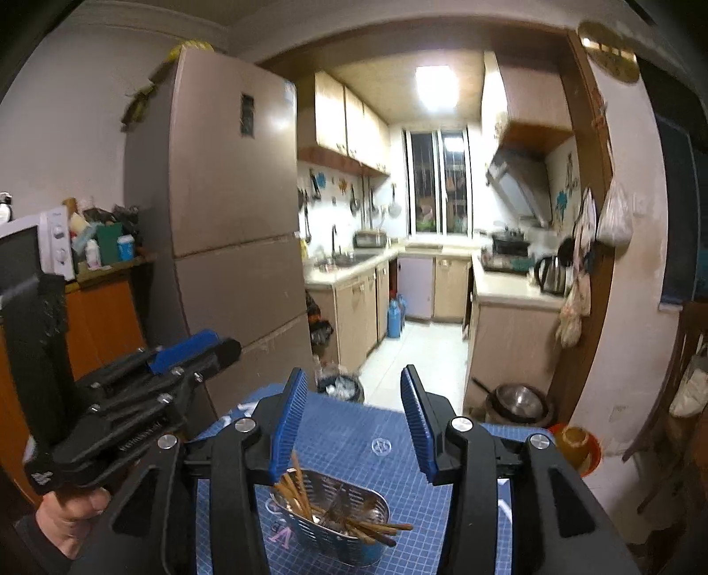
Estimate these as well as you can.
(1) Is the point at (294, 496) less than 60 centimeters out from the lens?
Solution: yes
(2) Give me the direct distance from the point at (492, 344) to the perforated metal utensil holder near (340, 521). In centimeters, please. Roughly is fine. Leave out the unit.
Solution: 123
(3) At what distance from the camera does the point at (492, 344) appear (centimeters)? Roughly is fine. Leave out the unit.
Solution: 128
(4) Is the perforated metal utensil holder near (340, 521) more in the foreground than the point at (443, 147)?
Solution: yes
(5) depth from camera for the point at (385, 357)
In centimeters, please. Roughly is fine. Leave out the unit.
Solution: 230
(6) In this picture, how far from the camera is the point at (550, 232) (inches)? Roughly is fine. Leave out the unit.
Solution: 57
